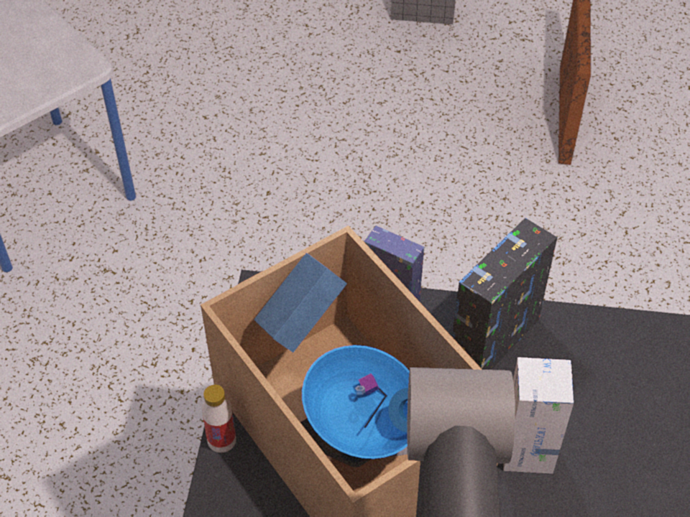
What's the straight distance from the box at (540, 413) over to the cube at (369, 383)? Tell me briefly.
Around 0.25 meters.

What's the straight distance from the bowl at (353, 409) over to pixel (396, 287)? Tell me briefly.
Around 0.19 meters.

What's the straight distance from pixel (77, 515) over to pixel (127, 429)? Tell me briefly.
Around 0.23 meters.

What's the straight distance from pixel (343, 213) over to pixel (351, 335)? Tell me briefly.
Around 1.21 meters.

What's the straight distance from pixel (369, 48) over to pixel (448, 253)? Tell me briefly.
Around 0.83 meters.

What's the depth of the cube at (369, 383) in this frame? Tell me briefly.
1.64 meters, roughly.

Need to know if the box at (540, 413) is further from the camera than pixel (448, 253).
no

